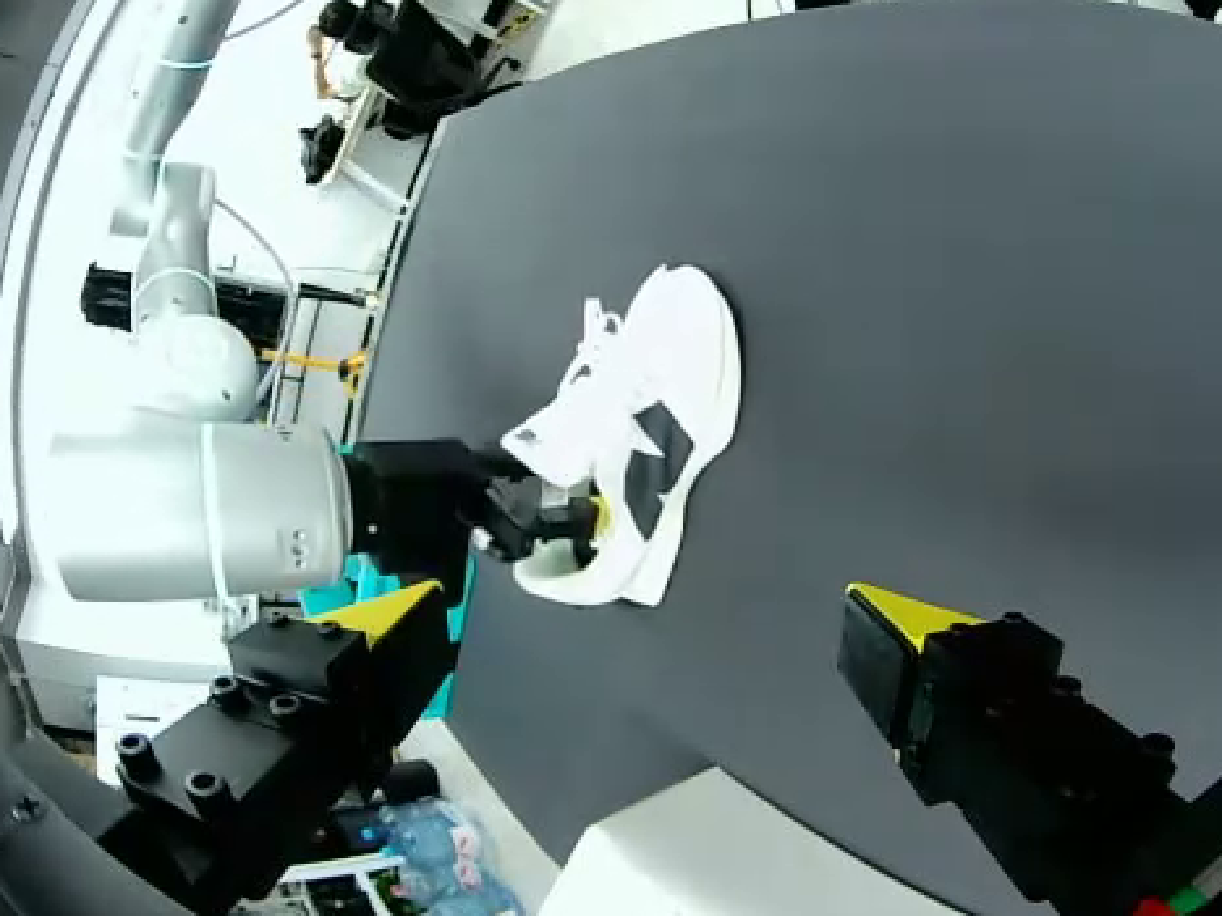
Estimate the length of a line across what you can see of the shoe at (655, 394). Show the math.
Actual size ≈ 28.8 cm
Opposite edges: (565, 602), (707, 278)
Size in pixels = √((707 - 565)² + (602 - 278)²) = 354 px
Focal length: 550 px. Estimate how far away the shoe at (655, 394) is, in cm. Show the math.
Distance = focal length · actual size / size in pixels = 550 · 28.8 / 354 = 44.7 cm
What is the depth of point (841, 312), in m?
0.382
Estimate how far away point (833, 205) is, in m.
0.398
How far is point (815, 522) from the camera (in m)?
0.370
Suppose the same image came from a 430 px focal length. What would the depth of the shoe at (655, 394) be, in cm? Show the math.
Distance = focal length · actual size / size in pixels = 430 · 28.8 / 354 = 35.0 cm
